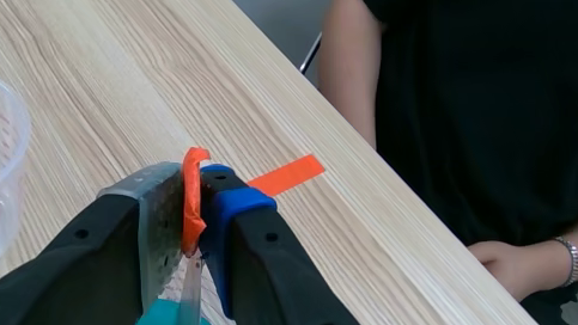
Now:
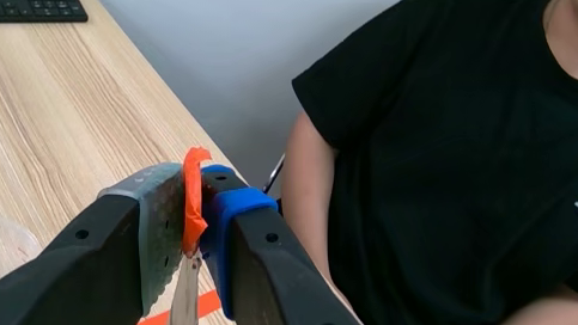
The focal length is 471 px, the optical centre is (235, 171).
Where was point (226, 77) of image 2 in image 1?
out of view
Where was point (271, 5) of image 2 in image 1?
out of view
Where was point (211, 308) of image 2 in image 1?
hidden
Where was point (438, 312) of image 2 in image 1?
[509, 209]
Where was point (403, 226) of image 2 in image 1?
[472, 109]
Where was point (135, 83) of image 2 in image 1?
out of view
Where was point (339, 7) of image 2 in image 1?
out of view
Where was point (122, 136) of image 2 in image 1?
[128, 0]
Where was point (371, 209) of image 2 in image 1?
[432, 91]
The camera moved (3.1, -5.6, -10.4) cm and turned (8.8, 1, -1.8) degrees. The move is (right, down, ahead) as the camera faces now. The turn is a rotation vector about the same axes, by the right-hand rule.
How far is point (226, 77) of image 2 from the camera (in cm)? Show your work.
Match in image 1: out of view, so can't triangulate
Depth by eye ≈ 93.9 cm
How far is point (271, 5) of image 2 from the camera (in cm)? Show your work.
Match in image 1: out of view, so can't triangulate
Depth by eye ≈ 83.7 cm
